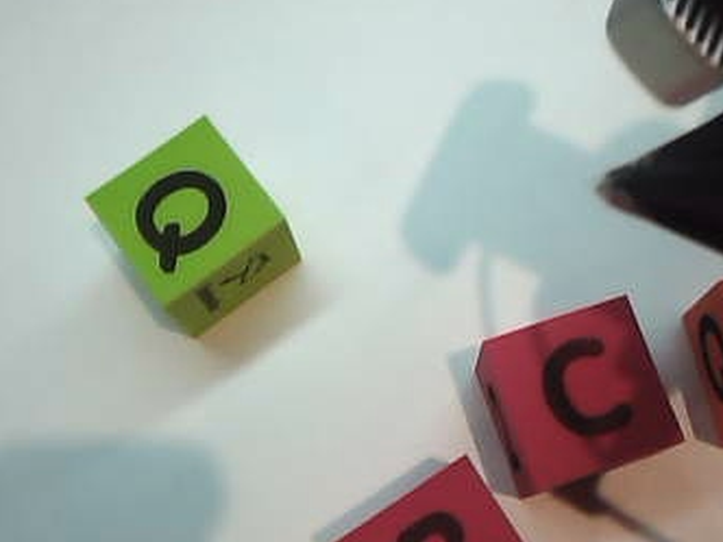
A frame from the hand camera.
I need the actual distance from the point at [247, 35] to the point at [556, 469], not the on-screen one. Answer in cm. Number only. 22.3
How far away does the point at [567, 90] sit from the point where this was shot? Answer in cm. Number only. 40.1
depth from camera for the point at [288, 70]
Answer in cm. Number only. 41.3
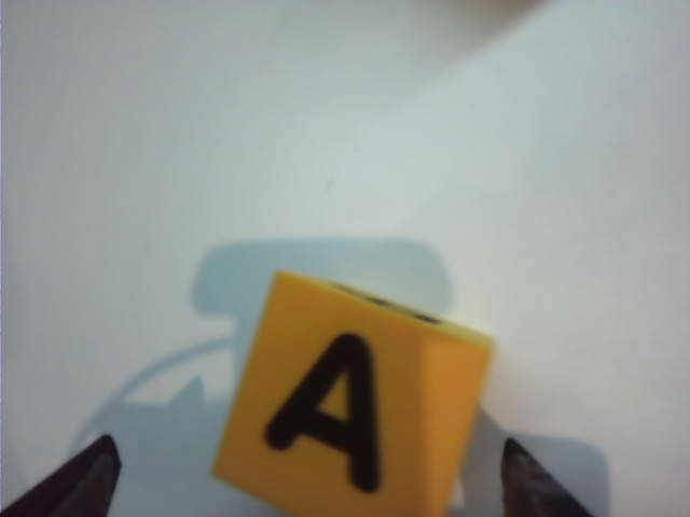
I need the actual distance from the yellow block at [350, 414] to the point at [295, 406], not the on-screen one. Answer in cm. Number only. 1.2
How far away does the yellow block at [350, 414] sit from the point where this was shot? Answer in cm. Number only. 9.8
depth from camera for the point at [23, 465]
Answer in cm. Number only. 18.7
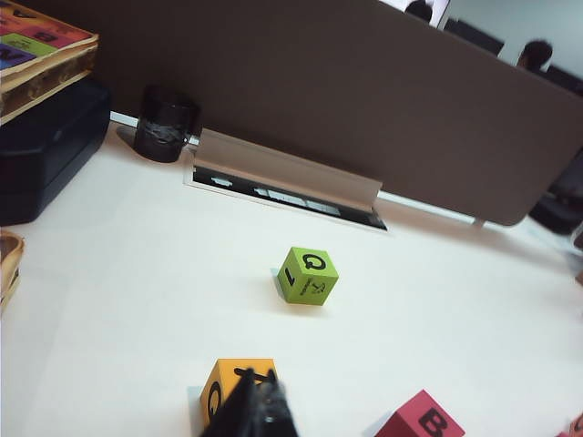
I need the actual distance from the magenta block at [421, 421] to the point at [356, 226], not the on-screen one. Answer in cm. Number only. 42.1
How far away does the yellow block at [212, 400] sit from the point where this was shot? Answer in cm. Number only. 33.1
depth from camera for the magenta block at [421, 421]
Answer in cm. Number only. 36.5
